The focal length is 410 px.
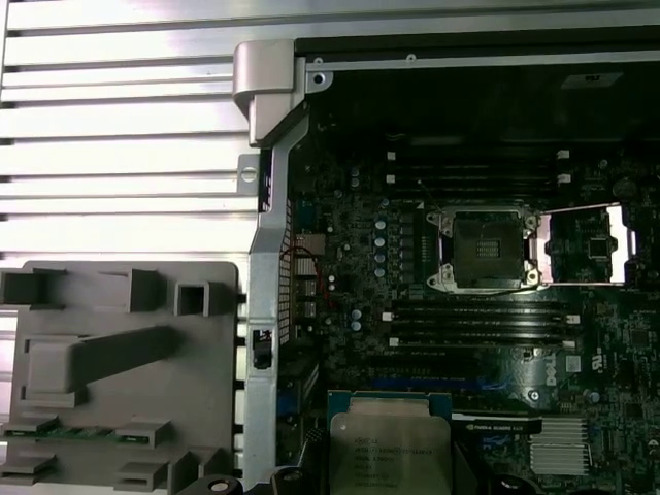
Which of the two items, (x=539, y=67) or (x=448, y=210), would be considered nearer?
(x=539, y=67)

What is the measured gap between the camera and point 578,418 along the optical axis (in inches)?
12.70

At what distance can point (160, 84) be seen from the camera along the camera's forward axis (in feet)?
1.327

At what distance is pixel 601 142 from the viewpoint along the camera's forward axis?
33.3 cm

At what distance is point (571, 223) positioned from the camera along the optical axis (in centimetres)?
33.5

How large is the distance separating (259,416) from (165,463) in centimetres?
21.9

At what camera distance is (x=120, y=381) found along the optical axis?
37.5cm

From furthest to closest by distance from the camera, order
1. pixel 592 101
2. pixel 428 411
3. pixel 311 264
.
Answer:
1. pixel 311 264
2. pixel 592 101
3. pixel 428 411

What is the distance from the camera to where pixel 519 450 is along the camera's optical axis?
1.071 feet

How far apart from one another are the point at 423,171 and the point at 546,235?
0.112 m

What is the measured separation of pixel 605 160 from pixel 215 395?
0.393 m

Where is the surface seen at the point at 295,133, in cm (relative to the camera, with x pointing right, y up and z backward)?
(-1.9, 6.8, -23.1)

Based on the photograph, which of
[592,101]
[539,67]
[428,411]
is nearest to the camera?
[428,411]

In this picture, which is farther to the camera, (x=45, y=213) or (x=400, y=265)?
(x=45, y=213)

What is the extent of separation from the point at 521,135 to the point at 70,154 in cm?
42.3

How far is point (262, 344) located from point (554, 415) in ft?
0.853

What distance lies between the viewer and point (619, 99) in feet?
0.817

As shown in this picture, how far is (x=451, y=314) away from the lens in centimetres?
33.9

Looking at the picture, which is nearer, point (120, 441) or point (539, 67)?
point (539, 67)

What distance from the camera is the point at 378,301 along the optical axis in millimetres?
347

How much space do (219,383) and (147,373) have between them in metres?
0.068

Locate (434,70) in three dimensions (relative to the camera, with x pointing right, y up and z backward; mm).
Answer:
(56, 97, -215)

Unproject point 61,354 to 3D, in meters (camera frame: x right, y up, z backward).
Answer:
(-0.158, -0.060, -0.240)
